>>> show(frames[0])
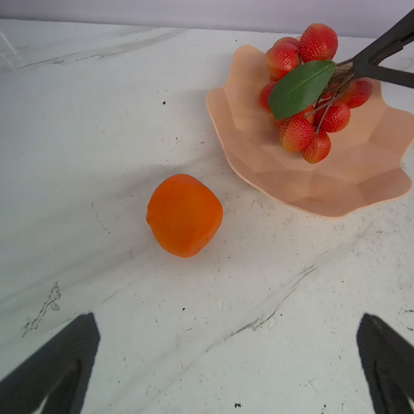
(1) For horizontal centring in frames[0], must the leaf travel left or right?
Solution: left
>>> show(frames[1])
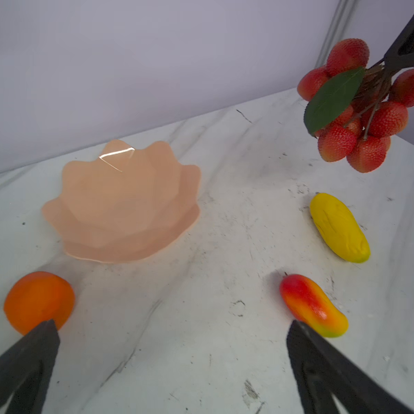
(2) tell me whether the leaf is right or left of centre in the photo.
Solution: right
